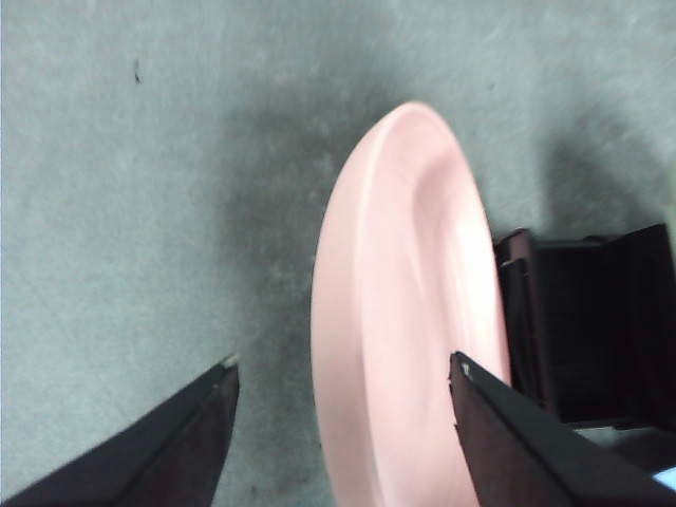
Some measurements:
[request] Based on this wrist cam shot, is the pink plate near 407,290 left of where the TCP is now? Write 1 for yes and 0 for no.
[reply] 0
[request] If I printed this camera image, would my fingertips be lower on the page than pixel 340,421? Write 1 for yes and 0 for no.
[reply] 0.
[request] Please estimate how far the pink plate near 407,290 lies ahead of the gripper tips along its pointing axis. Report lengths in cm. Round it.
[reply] About 12 cm.
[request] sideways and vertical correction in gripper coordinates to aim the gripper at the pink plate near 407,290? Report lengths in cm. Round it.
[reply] 3 cm to the right and 3 cm down.
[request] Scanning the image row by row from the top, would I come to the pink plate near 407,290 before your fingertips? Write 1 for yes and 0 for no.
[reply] 1.
